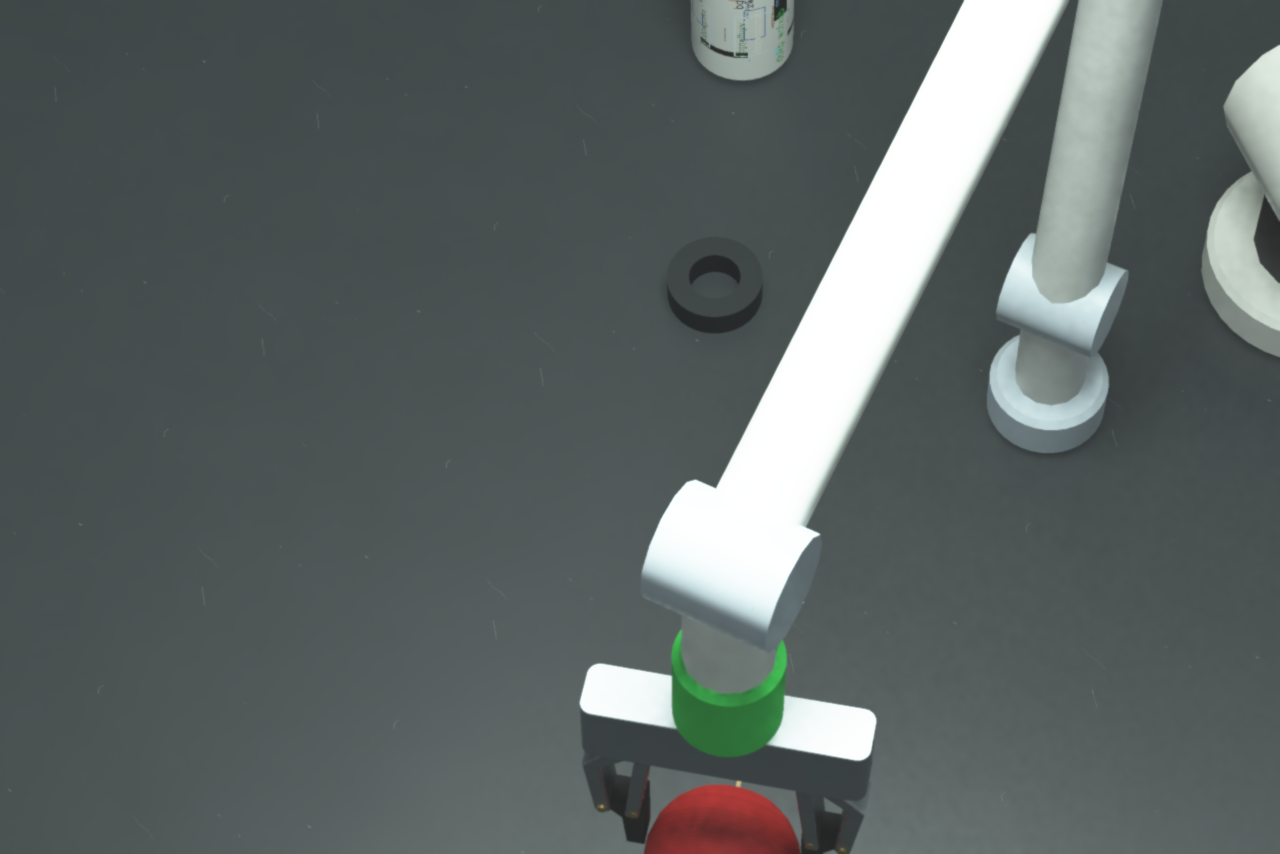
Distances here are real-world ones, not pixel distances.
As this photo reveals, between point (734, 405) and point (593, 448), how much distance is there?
3.56 inches

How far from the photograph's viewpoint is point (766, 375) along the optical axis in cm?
191.6

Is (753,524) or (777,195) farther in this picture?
(777,195)

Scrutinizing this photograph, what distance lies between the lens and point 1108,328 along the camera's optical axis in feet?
5.92

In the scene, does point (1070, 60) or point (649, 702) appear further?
point (1070, 60)

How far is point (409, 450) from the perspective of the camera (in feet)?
6.22

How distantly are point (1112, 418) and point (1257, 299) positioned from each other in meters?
0.11

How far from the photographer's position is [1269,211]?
1.87m

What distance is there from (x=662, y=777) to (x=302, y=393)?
340 millimetres

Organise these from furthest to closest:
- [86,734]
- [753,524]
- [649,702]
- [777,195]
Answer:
[777,195] → [86,734] → [649,702] → [753,524]

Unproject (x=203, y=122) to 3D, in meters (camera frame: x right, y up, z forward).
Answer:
(-0.283, 0.197, 2.027)

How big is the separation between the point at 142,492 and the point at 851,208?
47.7 cm

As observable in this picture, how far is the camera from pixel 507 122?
2020 mm

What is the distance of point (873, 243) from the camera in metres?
1.33

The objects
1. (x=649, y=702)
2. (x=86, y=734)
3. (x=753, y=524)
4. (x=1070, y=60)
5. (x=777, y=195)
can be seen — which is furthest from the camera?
(x=777, y=195)

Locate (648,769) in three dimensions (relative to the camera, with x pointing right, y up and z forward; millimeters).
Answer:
(4, -159, 1450)

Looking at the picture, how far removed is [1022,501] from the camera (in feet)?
6.12

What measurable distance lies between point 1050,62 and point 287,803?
0.70m

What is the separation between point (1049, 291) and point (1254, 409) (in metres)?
0.20

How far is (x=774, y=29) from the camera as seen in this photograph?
1.99 m

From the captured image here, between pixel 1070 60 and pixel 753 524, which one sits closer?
pixel 753 524

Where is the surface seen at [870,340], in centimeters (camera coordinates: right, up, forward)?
(9.7, 3.6, 131.9)

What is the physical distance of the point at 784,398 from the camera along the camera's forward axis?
1.31 meters
